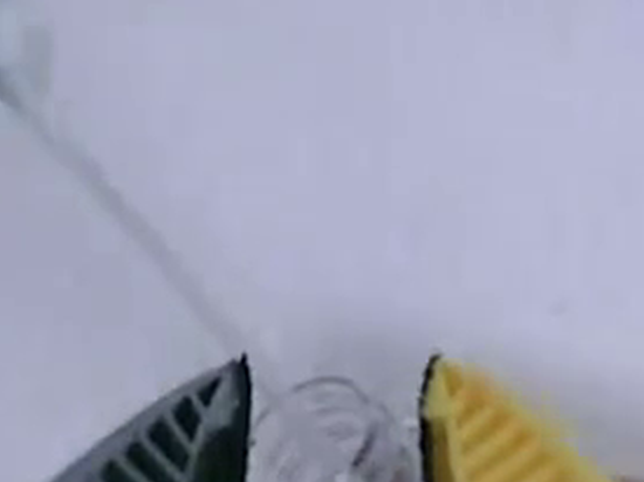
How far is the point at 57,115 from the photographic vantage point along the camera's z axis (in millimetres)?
289

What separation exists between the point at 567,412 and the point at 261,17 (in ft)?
0.475

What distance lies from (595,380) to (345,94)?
0.364 ft

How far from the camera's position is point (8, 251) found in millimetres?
281

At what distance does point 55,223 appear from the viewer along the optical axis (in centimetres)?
28.4

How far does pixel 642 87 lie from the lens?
1.073 ft

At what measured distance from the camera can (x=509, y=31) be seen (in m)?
0.321

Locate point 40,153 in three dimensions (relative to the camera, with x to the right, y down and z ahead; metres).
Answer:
(-0.075, -0.024, 0.286)

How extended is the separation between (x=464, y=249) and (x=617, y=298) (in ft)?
0.161

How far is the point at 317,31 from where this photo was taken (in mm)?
308

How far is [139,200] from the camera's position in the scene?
29.0cm

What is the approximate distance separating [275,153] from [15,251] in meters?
0.075

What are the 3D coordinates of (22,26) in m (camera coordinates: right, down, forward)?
(-0.082, -0.059, 0.291)

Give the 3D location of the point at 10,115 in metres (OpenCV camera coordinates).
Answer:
(-0.083, -0.034, 0.286)

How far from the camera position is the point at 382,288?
0.984 feet

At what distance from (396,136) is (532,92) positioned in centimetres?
4.6

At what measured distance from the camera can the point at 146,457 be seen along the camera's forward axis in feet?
0.370
